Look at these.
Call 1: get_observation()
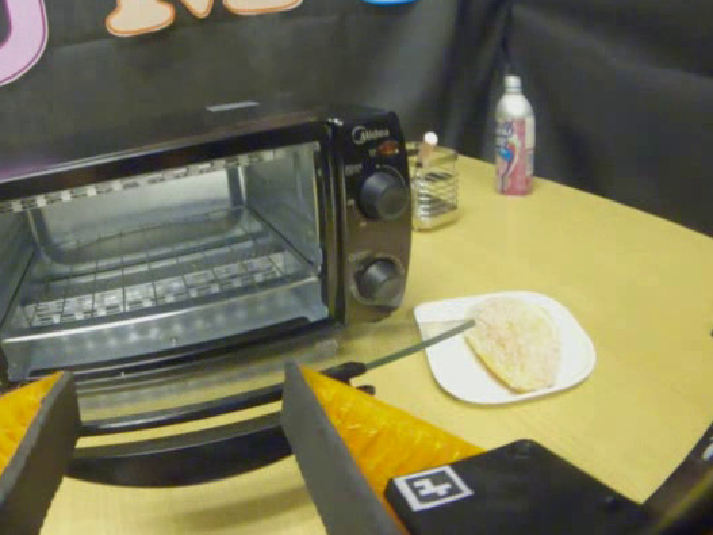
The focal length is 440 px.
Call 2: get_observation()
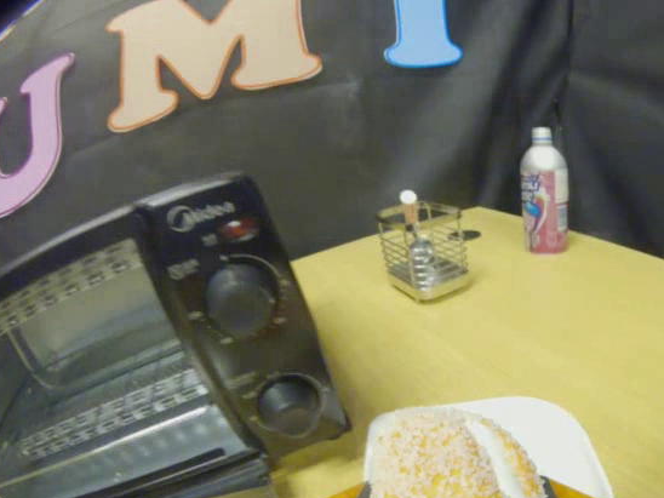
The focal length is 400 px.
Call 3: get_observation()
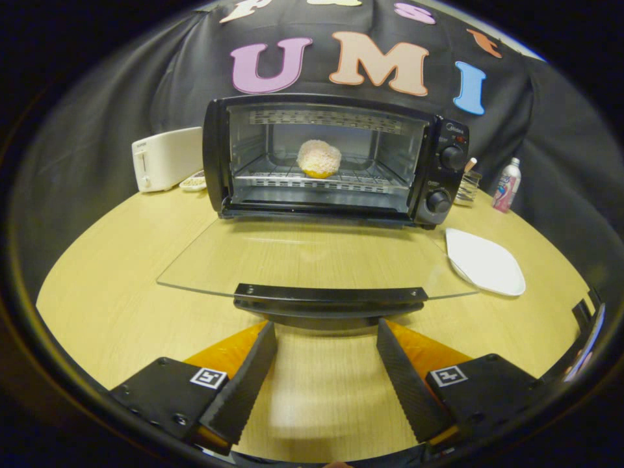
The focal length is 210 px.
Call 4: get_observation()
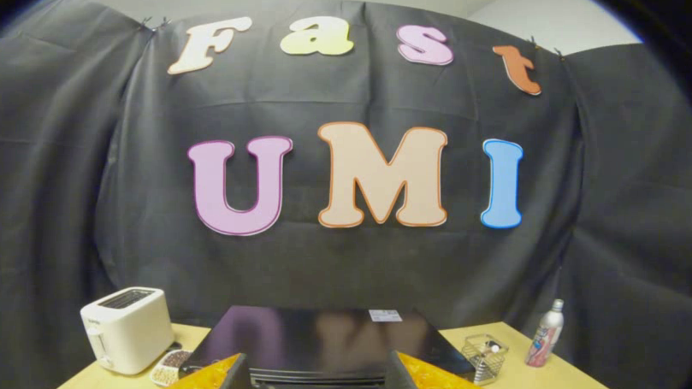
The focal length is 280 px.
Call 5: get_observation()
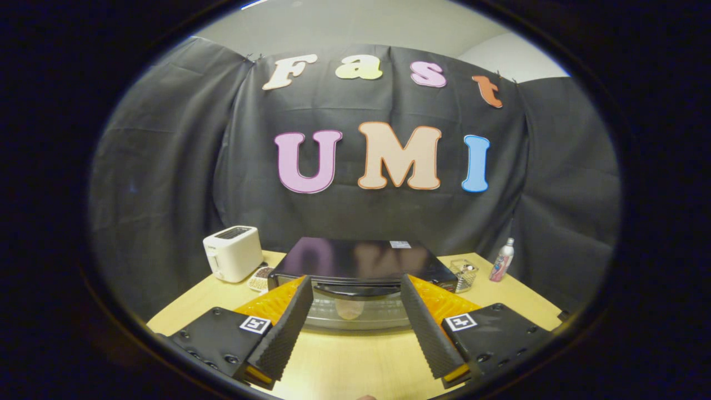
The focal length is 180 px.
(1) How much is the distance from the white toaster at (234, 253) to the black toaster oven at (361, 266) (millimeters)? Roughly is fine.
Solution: 389
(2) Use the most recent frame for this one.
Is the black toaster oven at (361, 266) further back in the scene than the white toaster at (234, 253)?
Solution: no
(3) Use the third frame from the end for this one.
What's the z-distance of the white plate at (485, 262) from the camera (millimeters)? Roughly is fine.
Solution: 224
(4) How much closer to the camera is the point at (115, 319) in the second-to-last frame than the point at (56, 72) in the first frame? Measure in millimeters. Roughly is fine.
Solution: 183
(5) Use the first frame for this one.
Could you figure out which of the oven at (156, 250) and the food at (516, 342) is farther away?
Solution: oven
